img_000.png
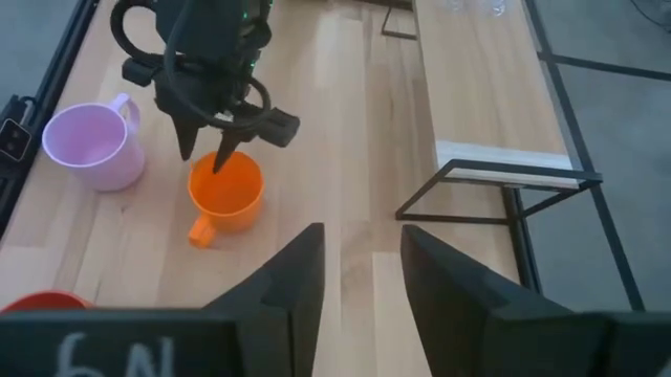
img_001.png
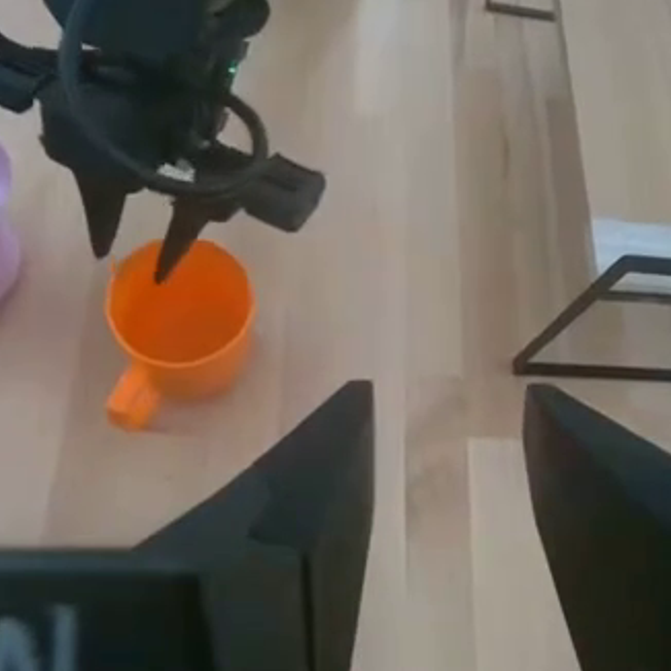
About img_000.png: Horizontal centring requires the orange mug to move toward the right.
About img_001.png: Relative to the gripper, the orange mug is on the left.
